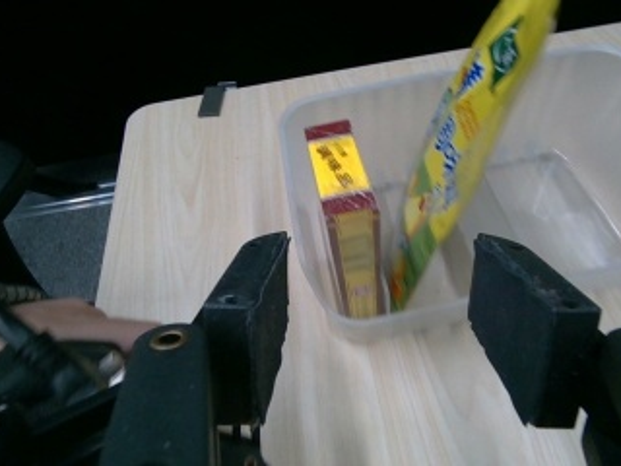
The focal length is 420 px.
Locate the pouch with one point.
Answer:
[462,146]

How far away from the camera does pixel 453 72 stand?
27.6 cm

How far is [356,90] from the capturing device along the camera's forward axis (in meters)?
0.276

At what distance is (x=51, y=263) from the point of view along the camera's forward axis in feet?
3.758

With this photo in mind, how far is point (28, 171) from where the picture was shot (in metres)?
0.347

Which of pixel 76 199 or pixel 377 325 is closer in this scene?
pixel 377 325

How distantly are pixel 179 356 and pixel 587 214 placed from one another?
332 millimetres

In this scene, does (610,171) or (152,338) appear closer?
(152,338)

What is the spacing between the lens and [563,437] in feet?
0.739

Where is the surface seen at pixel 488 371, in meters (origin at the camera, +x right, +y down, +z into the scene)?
(0.109, 0.085, 0.251)

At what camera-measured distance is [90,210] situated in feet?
4.045

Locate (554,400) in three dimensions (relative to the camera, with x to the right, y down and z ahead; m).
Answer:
(0.043, 0.029, 0.071)

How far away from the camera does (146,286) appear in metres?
0.320

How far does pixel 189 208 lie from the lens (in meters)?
0.356

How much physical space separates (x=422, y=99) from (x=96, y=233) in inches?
43.93

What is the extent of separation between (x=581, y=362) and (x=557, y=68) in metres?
0.283

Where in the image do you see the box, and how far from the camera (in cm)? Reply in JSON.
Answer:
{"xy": [348, 224], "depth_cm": 18.2}

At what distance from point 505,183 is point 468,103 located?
0.163 metres

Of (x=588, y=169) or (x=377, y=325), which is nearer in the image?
(x=377, y=325)
